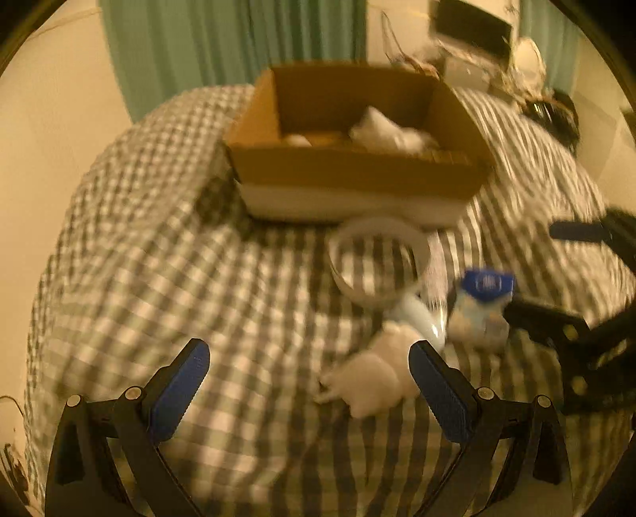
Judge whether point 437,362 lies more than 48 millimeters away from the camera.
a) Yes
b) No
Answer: a
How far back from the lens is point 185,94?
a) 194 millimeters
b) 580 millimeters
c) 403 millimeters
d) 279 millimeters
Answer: d
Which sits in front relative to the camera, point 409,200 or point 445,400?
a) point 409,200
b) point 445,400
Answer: b
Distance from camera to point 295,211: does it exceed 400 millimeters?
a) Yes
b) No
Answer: b
